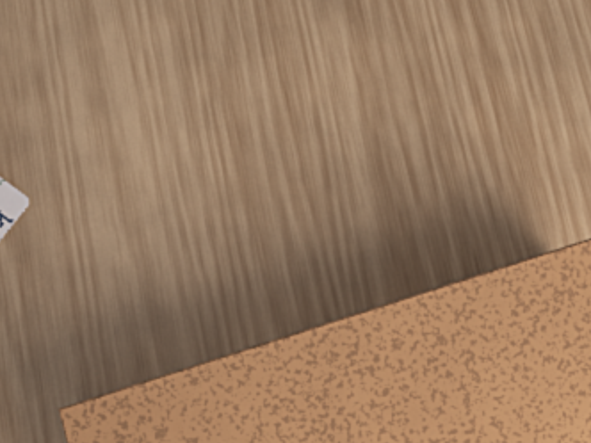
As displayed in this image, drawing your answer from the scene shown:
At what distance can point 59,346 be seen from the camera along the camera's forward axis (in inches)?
13.40

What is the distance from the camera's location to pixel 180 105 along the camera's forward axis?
1.183 ft

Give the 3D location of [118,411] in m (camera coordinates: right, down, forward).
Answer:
(-0.065, 0.069, 0.286)

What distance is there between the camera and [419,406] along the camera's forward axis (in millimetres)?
292

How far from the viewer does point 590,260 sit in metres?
0.30

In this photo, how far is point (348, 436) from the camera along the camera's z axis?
289 mm

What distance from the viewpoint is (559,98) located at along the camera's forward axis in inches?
14.56

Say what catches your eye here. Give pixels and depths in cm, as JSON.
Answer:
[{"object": "box", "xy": [390, 415], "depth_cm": 29.1}]

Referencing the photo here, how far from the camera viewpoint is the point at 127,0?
0.37 metres

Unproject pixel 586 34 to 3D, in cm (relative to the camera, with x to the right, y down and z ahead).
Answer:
(14.0, -9.0, 37.6)

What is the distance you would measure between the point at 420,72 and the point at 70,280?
0.19m

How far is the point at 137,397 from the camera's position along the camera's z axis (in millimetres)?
288
